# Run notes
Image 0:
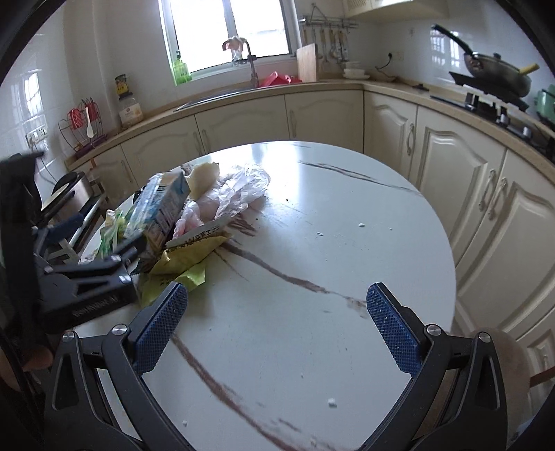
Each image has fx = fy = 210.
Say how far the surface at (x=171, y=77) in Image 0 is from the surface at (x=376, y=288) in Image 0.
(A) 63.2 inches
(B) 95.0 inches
A
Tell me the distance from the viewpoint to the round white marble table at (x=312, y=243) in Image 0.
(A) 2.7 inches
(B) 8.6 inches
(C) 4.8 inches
B
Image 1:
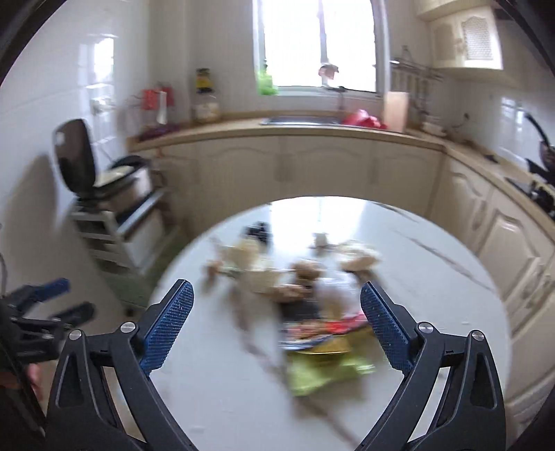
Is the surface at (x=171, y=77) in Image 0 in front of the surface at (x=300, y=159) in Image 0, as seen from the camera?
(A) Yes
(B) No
B
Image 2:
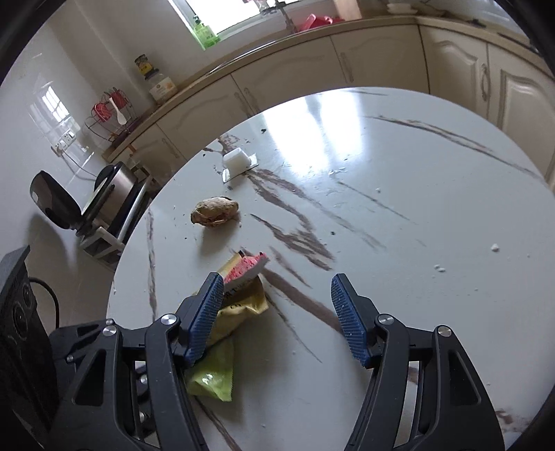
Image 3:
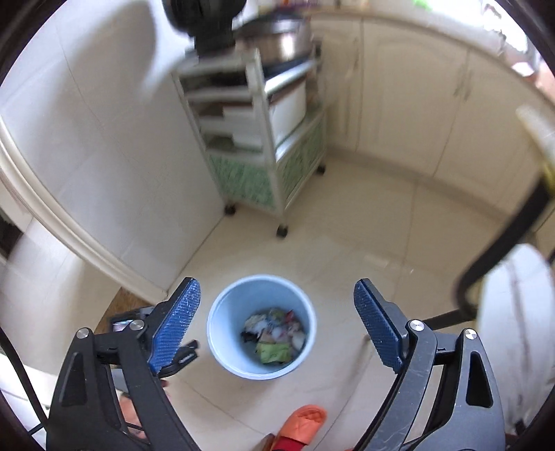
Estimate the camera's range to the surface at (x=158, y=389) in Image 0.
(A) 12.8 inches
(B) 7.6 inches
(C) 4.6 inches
C
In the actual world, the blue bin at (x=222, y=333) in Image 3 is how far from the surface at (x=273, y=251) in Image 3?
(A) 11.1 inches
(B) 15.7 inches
B
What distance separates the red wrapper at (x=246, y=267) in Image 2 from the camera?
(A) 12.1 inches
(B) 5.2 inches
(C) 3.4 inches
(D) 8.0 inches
B
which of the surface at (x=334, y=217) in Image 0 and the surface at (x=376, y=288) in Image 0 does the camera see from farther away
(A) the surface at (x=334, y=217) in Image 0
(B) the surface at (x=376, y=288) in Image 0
A
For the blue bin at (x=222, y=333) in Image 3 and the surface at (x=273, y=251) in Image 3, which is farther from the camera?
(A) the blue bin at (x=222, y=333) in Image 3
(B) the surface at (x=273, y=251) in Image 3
B
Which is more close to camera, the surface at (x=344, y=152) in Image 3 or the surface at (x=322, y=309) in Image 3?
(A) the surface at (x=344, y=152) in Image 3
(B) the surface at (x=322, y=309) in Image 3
B
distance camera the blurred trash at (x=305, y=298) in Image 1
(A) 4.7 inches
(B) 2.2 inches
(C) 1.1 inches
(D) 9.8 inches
D
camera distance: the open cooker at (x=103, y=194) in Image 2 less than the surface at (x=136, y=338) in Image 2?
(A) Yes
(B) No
B
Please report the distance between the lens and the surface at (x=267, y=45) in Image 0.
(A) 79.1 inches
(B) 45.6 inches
B
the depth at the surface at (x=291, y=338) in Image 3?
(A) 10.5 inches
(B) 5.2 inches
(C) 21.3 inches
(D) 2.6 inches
C
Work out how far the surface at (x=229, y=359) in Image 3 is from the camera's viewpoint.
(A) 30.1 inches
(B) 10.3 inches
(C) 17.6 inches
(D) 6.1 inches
C
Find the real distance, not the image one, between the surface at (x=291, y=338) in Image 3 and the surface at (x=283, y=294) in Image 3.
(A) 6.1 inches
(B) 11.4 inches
A
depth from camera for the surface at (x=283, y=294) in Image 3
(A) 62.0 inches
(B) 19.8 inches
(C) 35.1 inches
B
